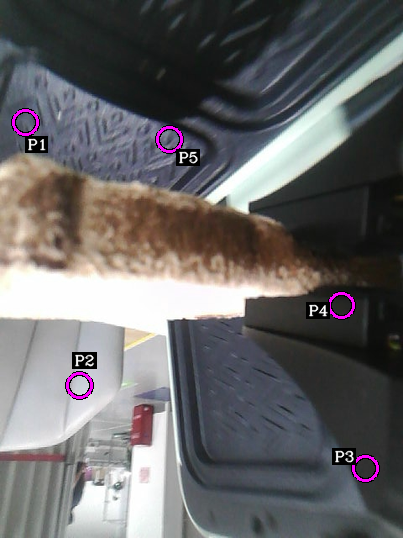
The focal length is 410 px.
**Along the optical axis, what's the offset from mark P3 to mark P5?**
15.3cm.

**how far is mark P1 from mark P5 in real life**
7.5cm.

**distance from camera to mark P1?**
21.5cm.

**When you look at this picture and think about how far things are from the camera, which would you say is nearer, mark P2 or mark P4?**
Mark P4.

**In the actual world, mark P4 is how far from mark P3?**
2.8cm.

